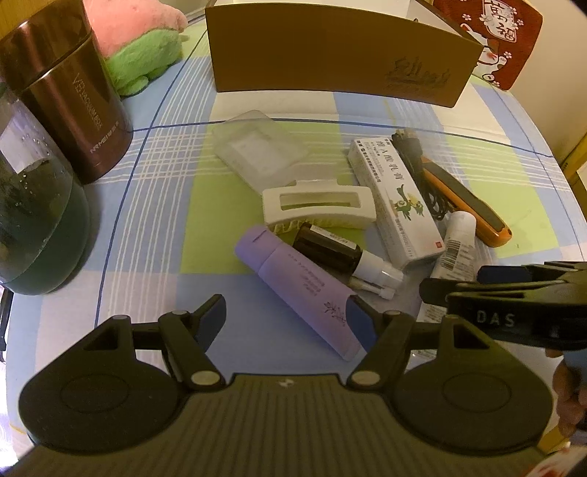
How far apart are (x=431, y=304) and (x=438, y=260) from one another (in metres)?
0.039

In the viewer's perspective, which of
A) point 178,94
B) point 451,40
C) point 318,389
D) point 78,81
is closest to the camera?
point 318,389

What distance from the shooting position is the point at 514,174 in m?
0.272

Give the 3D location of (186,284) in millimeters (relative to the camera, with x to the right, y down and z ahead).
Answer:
(-75, 39, 193)

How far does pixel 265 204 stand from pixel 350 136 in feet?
0.460

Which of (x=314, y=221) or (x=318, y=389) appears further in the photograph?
(x=314, y=221)

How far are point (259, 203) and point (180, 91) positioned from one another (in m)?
0.211

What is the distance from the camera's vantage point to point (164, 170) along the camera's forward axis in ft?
0.803

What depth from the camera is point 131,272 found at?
19.4 cm

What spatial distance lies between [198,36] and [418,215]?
47.7 centimetres

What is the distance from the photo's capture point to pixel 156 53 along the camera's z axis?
0.269 m

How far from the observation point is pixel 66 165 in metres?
0.162

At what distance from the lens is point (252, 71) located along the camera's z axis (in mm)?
278

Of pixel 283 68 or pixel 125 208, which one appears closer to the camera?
pixel 125 208

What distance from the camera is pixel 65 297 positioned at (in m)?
0.176

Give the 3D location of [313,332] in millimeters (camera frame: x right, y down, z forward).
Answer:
(19, 70, 181)

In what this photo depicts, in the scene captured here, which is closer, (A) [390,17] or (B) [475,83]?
(A) [390,17]

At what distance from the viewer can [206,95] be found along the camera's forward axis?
0.300 m

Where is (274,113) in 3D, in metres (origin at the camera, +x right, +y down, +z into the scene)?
(-0.013, -0.133, 0.285)

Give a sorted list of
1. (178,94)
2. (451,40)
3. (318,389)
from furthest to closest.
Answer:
1. (178,94)
2. (451,40)
3. (318,389)

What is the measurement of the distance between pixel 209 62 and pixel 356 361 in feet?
1.373

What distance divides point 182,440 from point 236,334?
0.471ft

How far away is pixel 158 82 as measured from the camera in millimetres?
317
